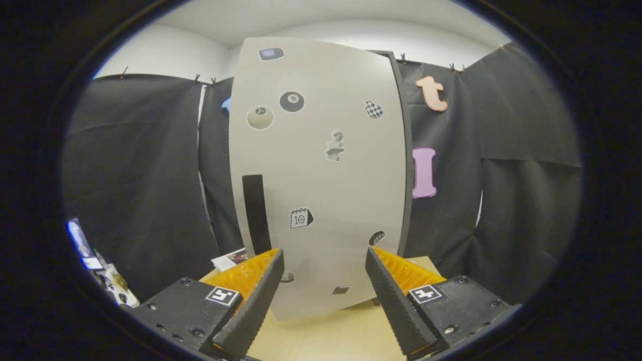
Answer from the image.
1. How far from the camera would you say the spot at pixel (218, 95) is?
I'd estimate 1004 millimeters.
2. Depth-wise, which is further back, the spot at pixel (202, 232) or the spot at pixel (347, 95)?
I think the spot at pixel (202, 232).
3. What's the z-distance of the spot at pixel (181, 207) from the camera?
Around 870 millimeters.
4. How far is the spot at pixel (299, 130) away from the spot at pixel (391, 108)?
Roughly 237 millimeters.
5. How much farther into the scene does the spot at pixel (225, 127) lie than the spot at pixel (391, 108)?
Looks like 639 millimeters.
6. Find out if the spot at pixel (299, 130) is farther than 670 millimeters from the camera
No
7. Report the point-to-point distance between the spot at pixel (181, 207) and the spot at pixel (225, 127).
Estimated: 681 millimeters.
